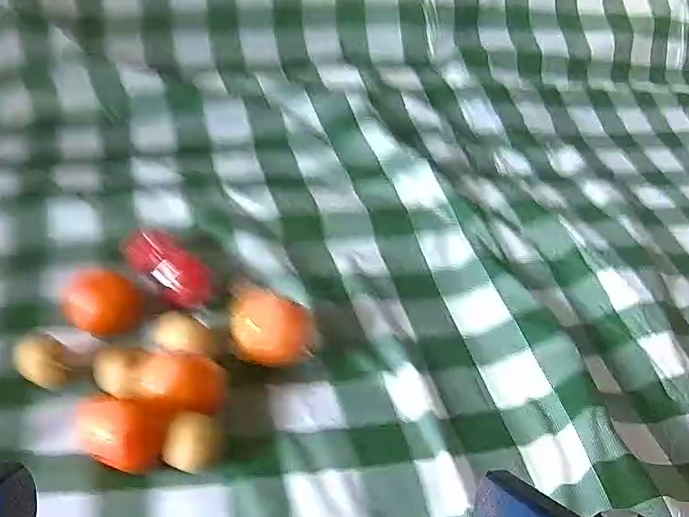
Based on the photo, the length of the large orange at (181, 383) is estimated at 41 millimeters.
